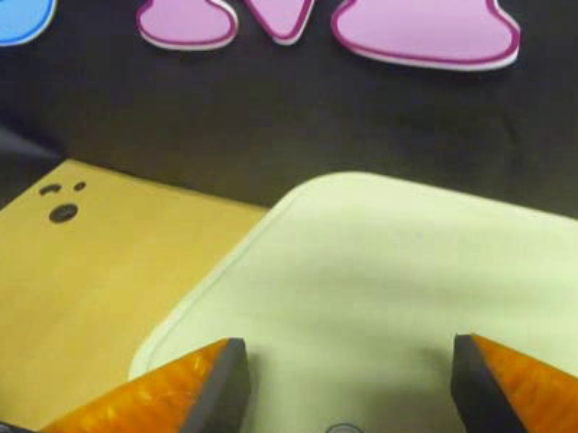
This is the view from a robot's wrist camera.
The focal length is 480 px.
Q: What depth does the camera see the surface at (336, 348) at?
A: 183 millimetres
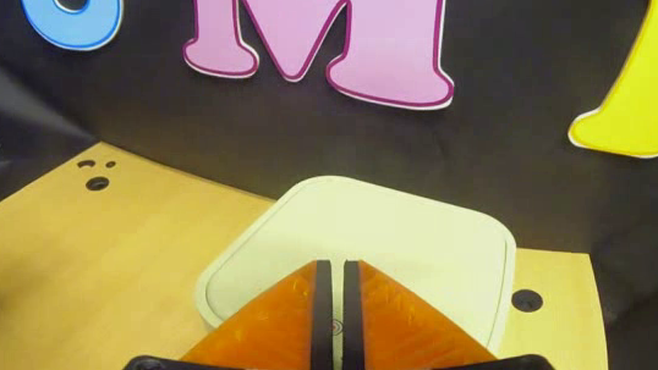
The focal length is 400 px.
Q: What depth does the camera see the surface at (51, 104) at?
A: 733 millimetres
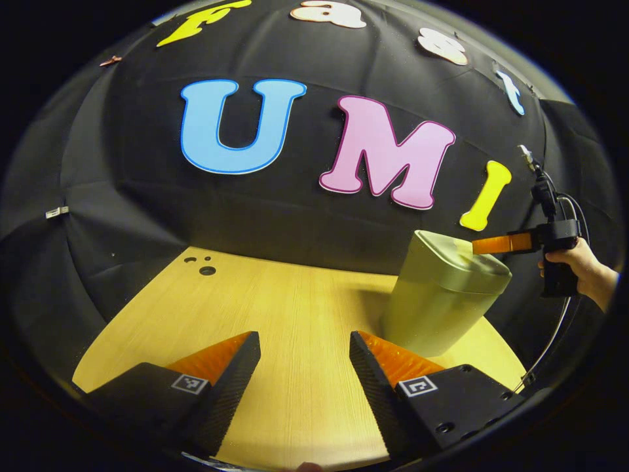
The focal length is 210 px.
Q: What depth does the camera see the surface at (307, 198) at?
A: 540 millimetres
